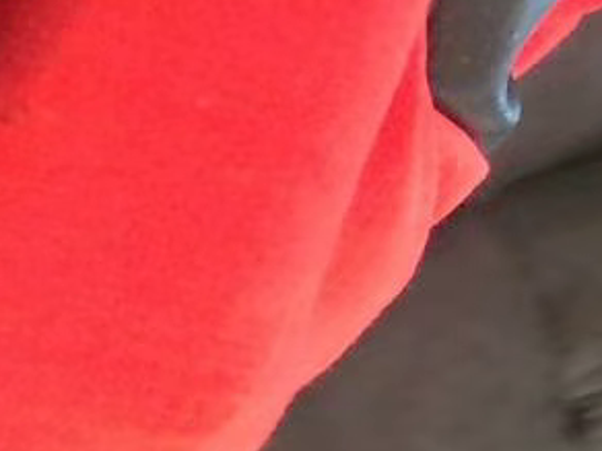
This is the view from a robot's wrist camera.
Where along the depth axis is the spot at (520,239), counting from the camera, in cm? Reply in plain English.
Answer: The z-distance from the camera to the spot at (520,239) is 60.9 cm.
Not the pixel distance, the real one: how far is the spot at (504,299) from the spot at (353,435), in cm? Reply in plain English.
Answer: The distance from the spot at (504,299) to the spot at (353,435) is 14.8 cm.
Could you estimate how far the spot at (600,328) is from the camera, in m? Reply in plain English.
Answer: Measured from the camera, the spot at (600,328) is 0.599 m away.
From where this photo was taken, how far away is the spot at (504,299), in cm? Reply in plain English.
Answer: Along the camera's viewing axis, the spot at (504,299) is 58.5 cm out.
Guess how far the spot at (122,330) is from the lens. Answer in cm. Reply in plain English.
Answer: The camera is separated from the spot at (122,330) by 5.7 cm.
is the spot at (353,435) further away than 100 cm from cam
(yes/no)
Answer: no
